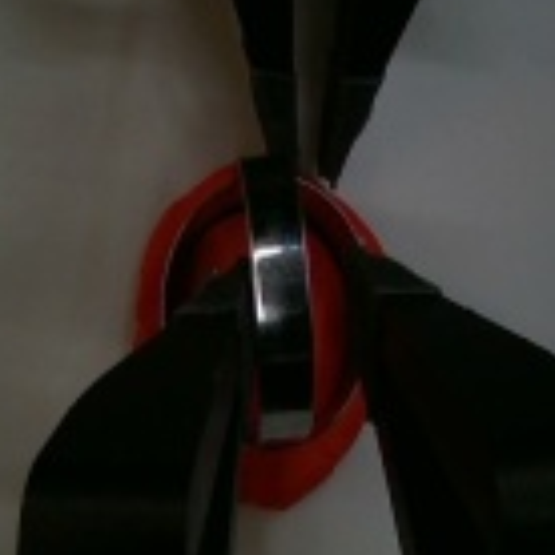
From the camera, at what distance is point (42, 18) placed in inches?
7.98

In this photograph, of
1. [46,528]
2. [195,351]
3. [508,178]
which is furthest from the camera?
[508,178]

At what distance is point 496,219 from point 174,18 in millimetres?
119

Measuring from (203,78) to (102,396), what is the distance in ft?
0.437

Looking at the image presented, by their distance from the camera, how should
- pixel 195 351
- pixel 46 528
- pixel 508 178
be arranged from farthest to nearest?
pixel 508 178 → pixel 195 351 → pixel 46 528

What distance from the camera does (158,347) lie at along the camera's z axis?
10.0cm

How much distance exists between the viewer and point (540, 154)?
8.46 inches

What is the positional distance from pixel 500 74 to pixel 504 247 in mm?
46

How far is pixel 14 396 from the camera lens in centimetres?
19.1

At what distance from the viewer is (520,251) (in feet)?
0.691

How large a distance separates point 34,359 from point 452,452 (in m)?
0.144

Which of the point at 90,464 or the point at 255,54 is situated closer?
the point at 90,464

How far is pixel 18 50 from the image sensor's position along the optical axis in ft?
0.660

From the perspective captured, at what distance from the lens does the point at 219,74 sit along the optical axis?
20.7 centimetres

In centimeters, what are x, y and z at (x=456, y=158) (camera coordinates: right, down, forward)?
(6.1, -3.0, 21.2)

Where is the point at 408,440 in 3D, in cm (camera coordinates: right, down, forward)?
(2.4, 2.2, 11.7)

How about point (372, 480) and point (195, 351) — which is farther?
point (372, 480)

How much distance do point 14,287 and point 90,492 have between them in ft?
0.449

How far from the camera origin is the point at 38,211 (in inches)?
7.76

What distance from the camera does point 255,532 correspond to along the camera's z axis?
0.194 meters

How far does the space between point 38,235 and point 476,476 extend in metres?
0.156

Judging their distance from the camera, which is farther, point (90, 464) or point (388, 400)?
point (388, 400)

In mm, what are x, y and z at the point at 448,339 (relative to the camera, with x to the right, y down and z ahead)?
(27, 7, 99)
